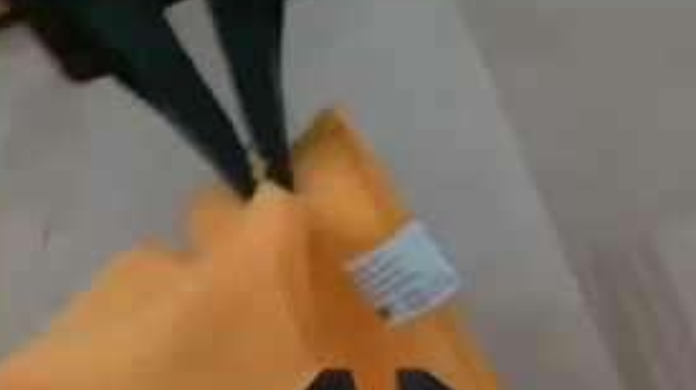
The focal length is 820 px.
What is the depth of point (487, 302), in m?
0.266
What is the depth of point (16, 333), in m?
0.327
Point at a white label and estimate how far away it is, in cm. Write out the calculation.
Pixel: (401, 279)
Endpoints: (368, 301), (442, 252)
Size in pixels = sqrt((442 - 368)**2 + (301 - 252)**2) = 89 px
True size ~ 1.8 cm
Depth = focal length * true size / size in pixels = 820 * 1.8 / 89 = 16.6 cm
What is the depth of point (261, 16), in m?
0.186
